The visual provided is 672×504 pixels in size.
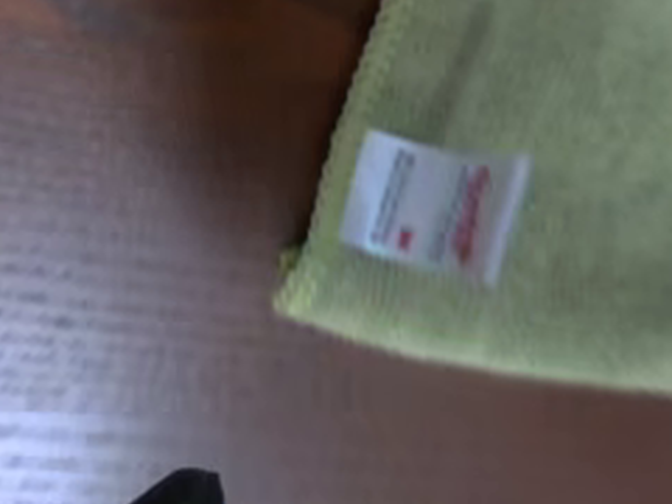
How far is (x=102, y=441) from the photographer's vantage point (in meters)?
0.177

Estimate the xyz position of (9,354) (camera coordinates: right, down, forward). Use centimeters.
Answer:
(-5.7, 1.8, 17.1)

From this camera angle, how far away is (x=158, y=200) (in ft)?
0.550

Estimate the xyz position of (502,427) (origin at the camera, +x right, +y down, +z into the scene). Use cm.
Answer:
(3.5, 3.6, 18.9)

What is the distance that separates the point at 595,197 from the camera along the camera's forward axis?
0.179m

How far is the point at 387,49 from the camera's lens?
0.541ft

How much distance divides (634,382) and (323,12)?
9.7cm

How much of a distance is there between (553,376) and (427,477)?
1.32 inches

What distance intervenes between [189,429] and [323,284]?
4.1cm

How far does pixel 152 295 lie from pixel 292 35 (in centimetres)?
5.4

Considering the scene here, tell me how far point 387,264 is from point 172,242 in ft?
0.128

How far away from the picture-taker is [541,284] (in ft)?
0.590

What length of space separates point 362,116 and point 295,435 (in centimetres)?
6.4

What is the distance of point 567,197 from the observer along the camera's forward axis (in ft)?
0.585

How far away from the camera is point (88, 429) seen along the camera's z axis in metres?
0.176

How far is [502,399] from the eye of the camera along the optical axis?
18.7cm

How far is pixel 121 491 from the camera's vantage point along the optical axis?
180mm

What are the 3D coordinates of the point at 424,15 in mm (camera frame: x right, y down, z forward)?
(17, -44, 165)

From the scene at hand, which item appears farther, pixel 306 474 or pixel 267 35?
pixel 306 474
